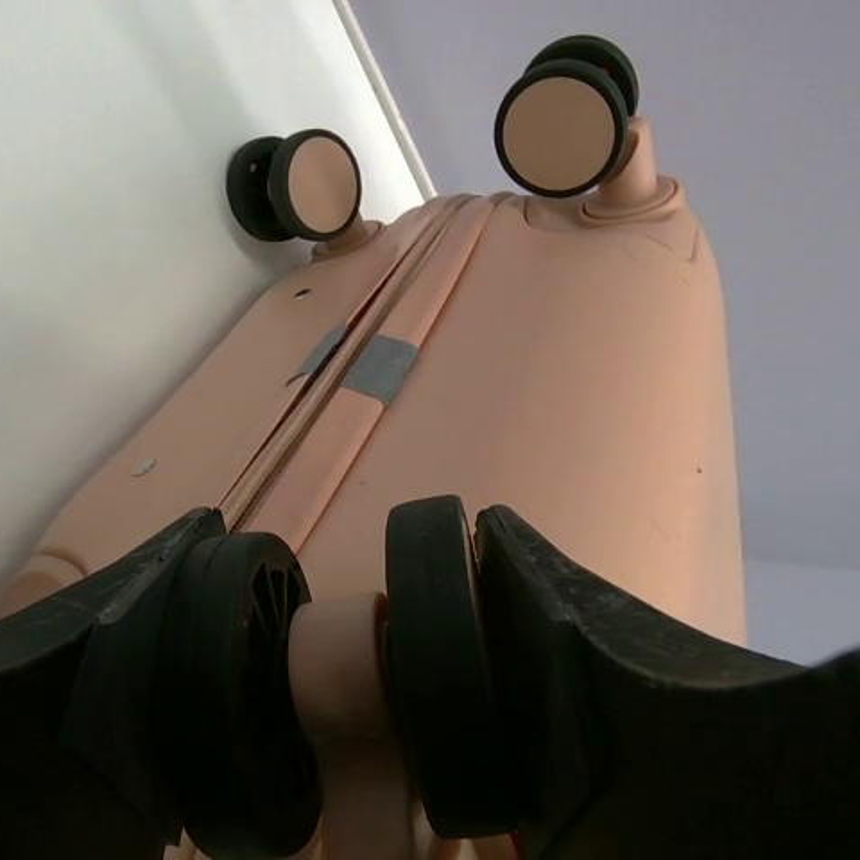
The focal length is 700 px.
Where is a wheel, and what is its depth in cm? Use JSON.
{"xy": [436, 645], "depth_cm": 9.7}
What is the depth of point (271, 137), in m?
0.369
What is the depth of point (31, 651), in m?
0.073
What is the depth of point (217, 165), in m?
0.361
